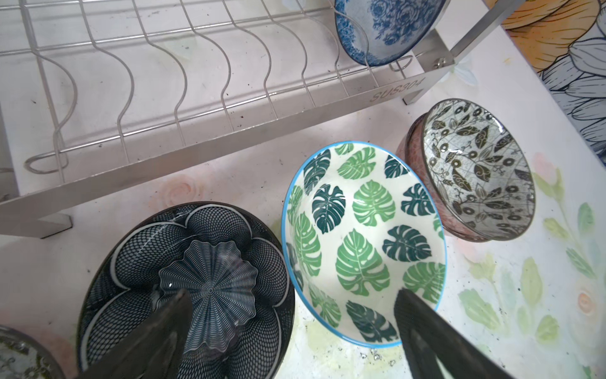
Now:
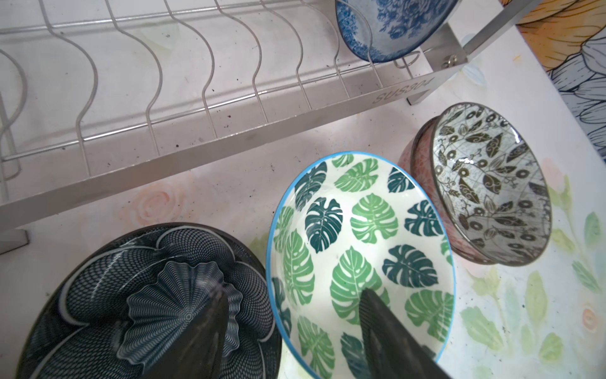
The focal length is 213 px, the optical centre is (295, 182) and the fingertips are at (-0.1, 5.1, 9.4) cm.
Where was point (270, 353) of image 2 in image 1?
[285, 313]
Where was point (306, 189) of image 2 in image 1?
[313, 173]
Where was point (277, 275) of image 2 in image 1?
[291, 243]
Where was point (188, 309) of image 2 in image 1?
[210, 284]
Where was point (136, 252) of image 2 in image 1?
[169, 228]
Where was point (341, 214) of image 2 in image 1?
[344, 200]
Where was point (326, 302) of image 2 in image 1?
[332, 276]
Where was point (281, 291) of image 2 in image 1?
[294, 256]
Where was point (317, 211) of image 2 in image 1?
[323, 197]
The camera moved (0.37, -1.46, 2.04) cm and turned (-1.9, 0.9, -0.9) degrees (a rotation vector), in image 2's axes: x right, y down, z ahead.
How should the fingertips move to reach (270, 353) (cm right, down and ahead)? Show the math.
Same point in image 1: (285, 313)
Lens distortion: small
Without the rotation = (285, 313) rotated by (1.9, -0.9, 0.9) degrees = (280, 303)
Shift in y = 303 - 353 = -50 px
Pixels from centre = 303 - 182 = 121 px
Depth = (focal length * move down - pixels from centre * move ahead) / shift = (213 * (-1.46) - 121 * 2.04) / (-50) = (-310.98 - 246.84) / (-50) = -557.82 / (-50) = 11.2 cm
Right of the camera ~ -1.3 cm
Down from the camera ~ 8.4 cm
From the fingertips = (right, down, depth) - fingertips = (-1.3, 8.4, 11.2) - (-0.1, 5.1, 9.4) = (-1.2, 3.3, 1.8) cm
Between the fingers? no
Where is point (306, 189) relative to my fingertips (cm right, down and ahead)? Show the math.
Same point in image 1: (313, 173)
Lens distortion: small, but non-square pixels can throw off triangulation
Depth by eye ~ 13.2 cm
Right of the camera = (x - centre x) * depth / focal length = (306 - 295) * 13.2 / 213 = 0.7 cm
Down from the camera = (y - centre y) * depth / focal length = (189 - 182) * 13.2 / 213 = 0.4 cm
From the fingertips = (right, down, depth) - fingertips = (0.7, 0.4, 13.2) - (-0.1, 5.1, 9.4) = (0.8, -4.7, 3.8) cm
Between the fingers? no
